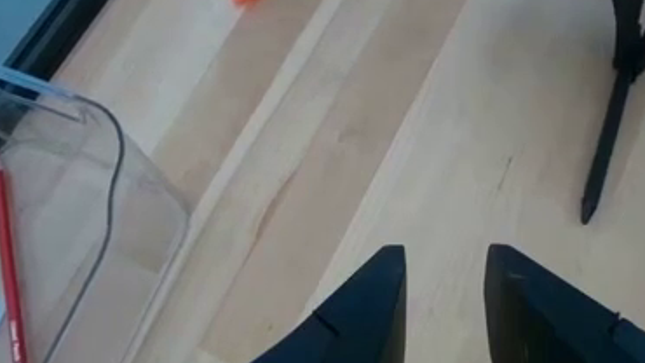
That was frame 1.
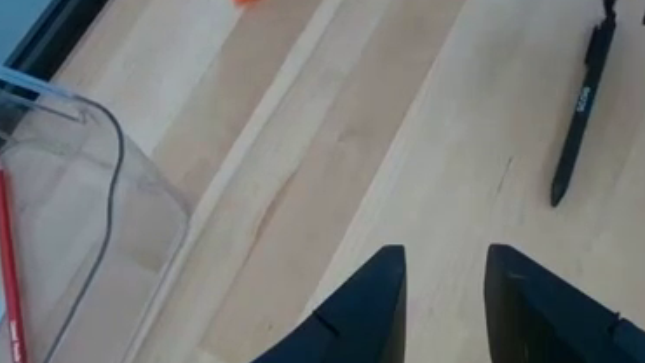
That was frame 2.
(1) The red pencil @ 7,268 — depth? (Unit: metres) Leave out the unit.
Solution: 0.377
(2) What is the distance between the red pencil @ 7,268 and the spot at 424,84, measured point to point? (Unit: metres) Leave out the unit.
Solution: 0.289
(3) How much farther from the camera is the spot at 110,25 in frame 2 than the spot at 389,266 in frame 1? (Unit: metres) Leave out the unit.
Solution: 0.337
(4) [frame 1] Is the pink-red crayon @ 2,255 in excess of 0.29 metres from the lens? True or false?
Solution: true
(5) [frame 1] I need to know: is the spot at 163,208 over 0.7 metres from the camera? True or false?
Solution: false
